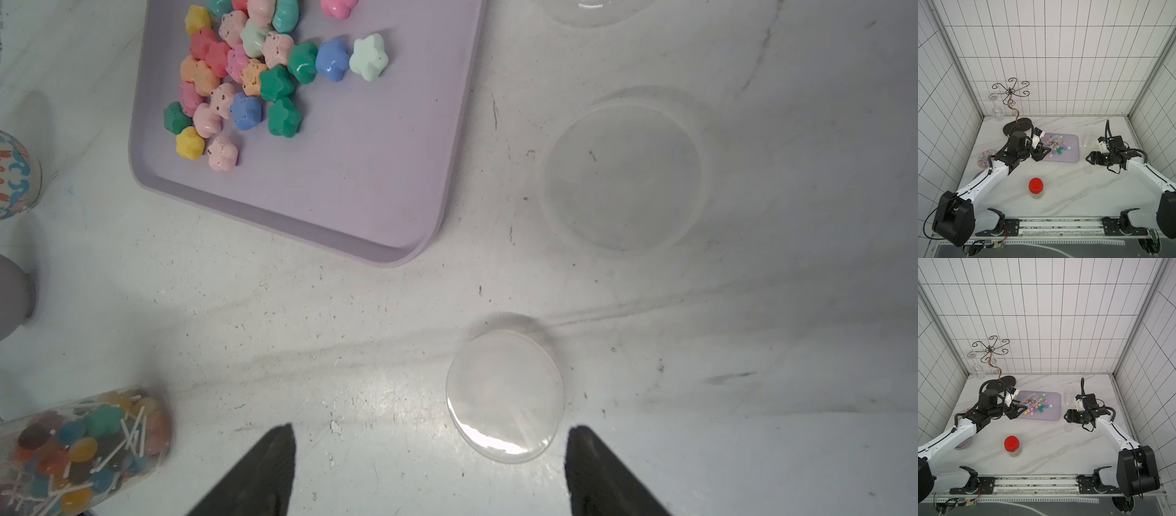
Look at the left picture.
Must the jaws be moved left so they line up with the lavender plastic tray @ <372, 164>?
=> Yes
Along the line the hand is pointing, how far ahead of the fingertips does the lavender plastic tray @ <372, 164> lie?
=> About 155 mm
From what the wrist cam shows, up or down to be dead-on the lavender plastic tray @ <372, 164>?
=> Up
